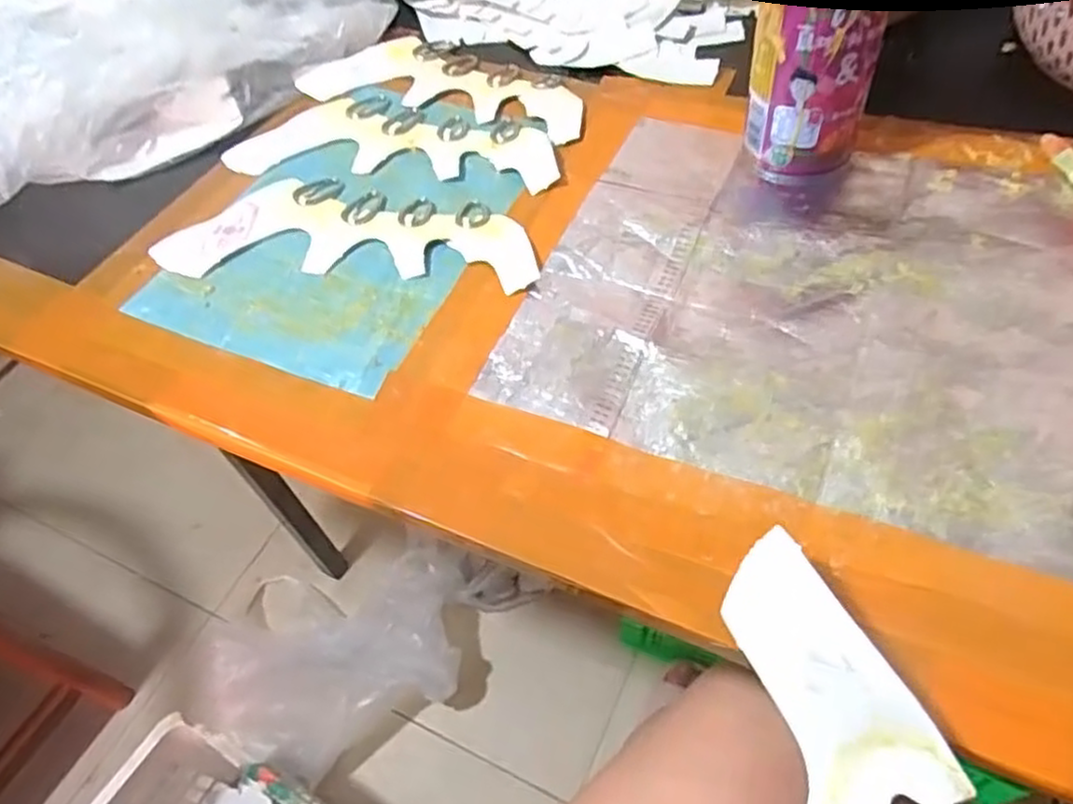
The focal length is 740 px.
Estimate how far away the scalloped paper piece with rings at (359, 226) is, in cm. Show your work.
Opposite edges: (147, 253), (540, 273)
Physical span ≈ 23.2 cm
Span in the image = √((540 − 147)² + (273 − 253)²) = 394 px
Distance from the camera = focal length × physical span ÷ span in the image = 740 × 23.2 ÷ 394 = 43.6 cm
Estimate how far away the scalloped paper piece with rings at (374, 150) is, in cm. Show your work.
Opposite edges: (222, 154), (561, 176)
Physical span ≈ 22.3 cm
Span in the image = √((561 − 222)² + (176 − 154)²) = 340 px
Distance from the camera = focal length × physical span ÷ span in the image = 740 × 22.3 ÷ 340 = 48.5 cm
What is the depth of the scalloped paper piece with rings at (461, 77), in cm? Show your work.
Opposite edges: (294, 81), (582, 134)
Physical span ≈ 20.5 cm
Span in the image = √((582 − 294)² + (134 − 81)²) = 293 px
Distance from the camera = focal length × physical span ÷ span in the image = 740 × 20.5 ÷ 293 = 51.8 cm
